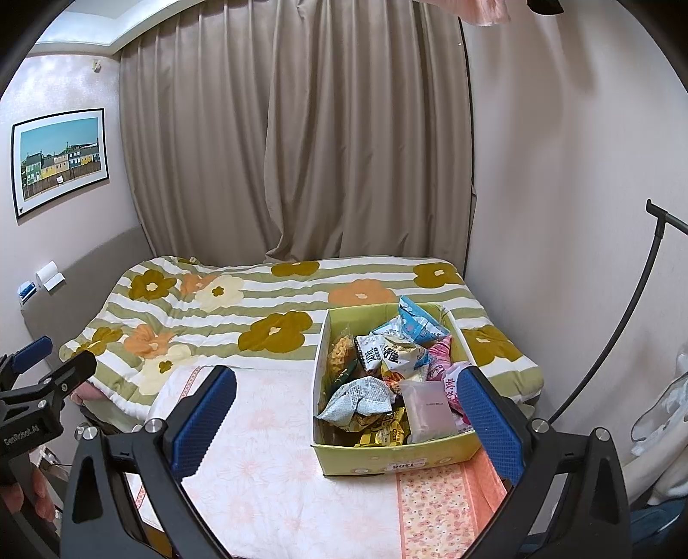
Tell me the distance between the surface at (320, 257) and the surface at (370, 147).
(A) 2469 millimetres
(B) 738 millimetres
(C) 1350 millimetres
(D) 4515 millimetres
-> B
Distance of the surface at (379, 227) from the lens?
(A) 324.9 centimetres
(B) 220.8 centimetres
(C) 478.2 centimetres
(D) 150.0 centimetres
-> D
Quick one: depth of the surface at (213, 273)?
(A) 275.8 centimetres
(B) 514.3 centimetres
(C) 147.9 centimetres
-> C
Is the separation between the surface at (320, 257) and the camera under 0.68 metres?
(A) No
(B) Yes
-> A
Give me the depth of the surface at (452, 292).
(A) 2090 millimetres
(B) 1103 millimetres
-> B
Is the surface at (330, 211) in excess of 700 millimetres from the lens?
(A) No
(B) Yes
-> B
